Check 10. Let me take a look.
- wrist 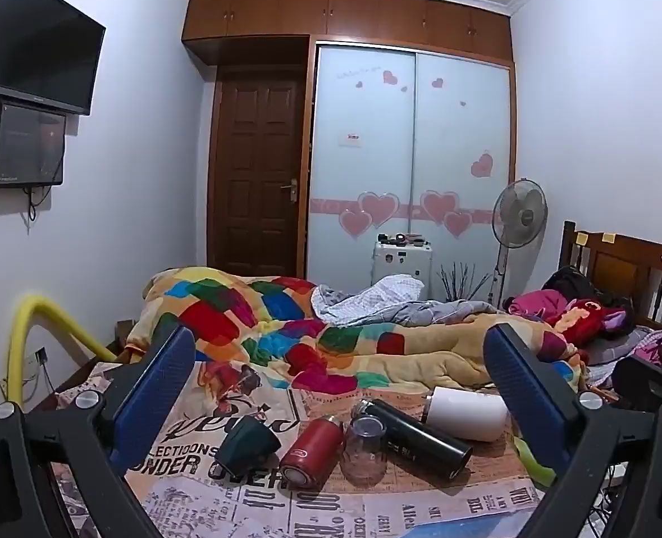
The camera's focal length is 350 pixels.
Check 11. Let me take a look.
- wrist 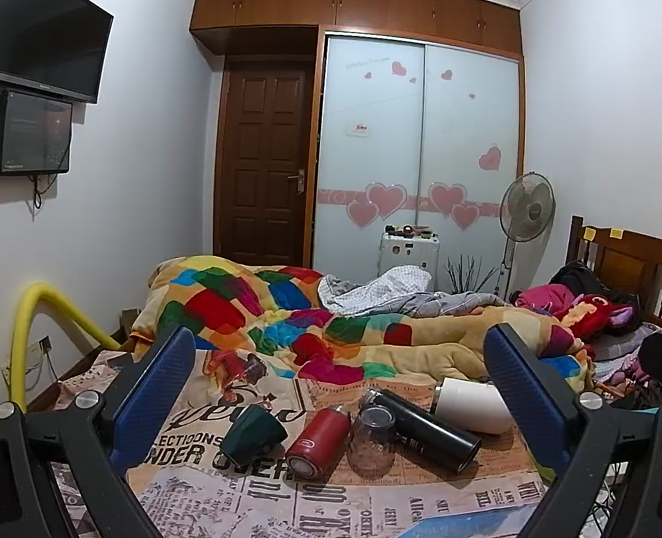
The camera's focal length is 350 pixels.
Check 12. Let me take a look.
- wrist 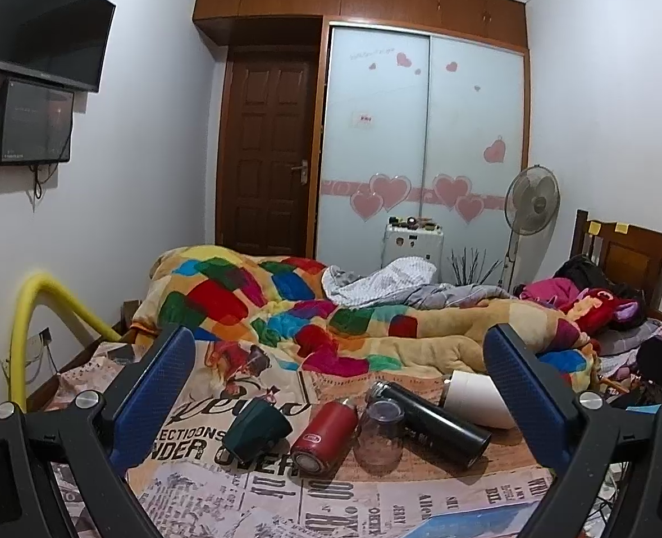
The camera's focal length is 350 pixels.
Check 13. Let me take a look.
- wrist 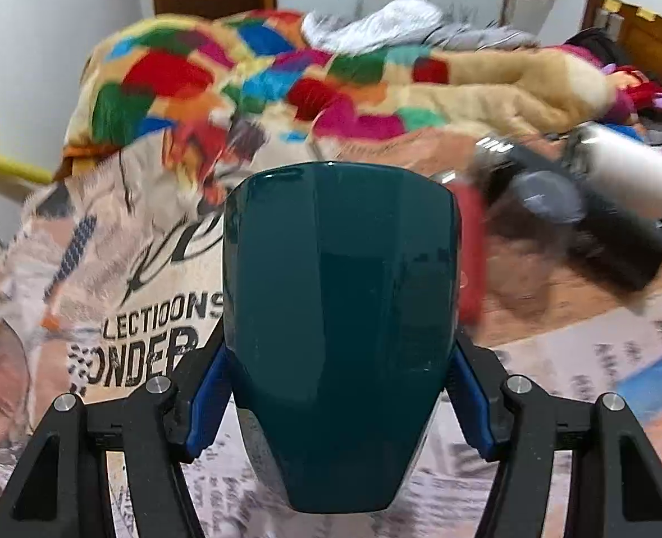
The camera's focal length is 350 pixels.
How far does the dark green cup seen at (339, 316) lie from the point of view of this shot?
7.9 centimetres
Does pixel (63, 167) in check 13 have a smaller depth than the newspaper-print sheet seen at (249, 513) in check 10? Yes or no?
no
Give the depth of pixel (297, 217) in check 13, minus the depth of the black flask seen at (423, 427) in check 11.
-38.4 centimetres
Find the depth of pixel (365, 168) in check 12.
227.3 centimetres
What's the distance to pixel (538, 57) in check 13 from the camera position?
52.3 centimetres
